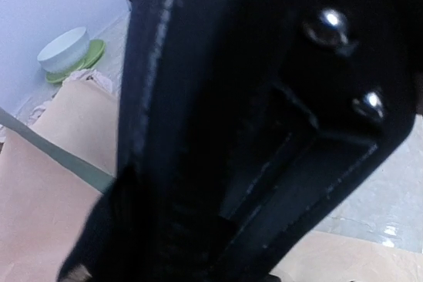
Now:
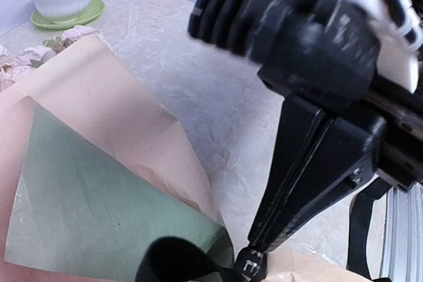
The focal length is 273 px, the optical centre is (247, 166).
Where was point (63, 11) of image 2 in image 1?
[67, 63]
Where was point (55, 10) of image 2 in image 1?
[59, 65]
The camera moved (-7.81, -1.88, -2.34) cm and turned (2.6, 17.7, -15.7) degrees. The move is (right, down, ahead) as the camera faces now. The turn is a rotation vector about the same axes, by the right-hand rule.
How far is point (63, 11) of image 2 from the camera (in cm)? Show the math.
Same point in image 1: (67, 63)
Lens distortion: too large to triangulate
Estimated depth: about 33.2 cm
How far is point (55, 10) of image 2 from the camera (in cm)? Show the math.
Same point in image 1: (59, 65)
Lens distortion: too large to triangulate
Estimated depth: about 32.3 cm
